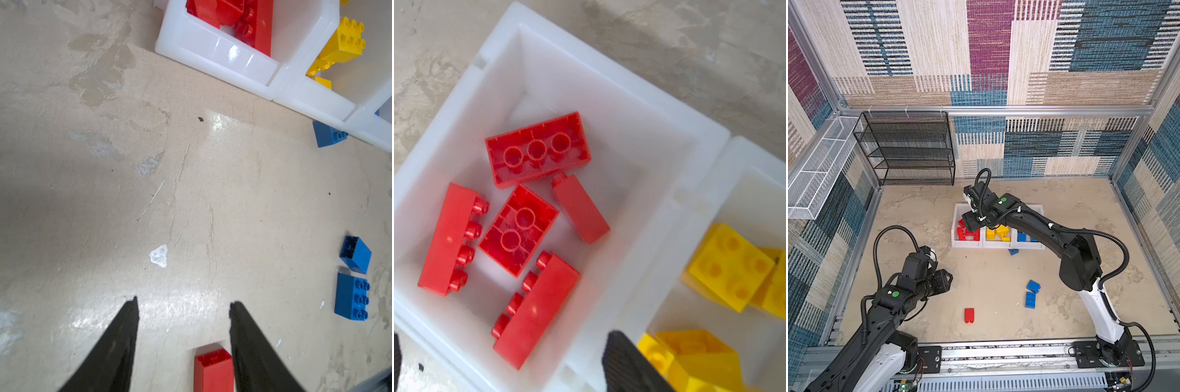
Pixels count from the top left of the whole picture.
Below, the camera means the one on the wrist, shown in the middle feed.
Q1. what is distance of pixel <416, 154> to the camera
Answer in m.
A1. Depth: 0.136 m.

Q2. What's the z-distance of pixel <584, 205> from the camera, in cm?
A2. It's about 19.9 cm away.

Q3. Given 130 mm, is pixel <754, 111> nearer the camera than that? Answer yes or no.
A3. no

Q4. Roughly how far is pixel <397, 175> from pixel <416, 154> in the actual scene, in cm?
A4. The distance is about 1.4 cm.

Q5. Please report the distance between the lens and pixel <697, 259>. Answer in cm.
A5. Depth: 19.0 cm.

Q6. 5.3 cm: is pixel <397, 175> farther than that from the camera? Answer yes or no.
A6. yes

